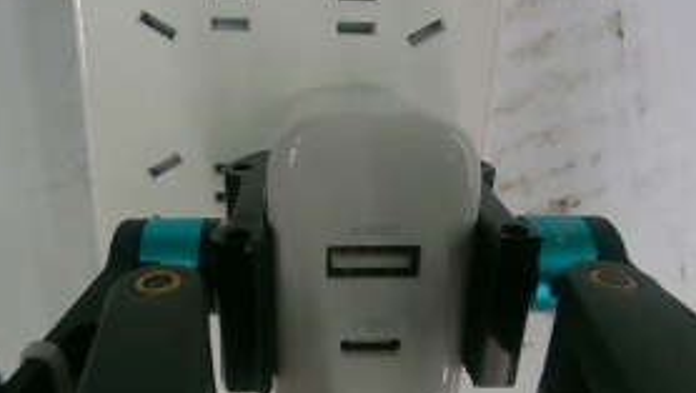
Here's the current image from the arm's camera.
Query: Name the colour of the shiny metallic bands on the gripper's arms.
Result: The metallic bands are teal.
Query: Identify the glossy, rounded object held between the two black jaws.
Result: It is a USB charger with a USB-A port and a USB-C port.
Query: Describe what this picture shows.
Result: A black gripper with teal parts holds a white USB charger over a pale panel with angled slots, on a scuffed white surface.
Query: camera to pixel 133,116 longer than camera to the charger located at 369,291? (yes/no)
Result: Yes
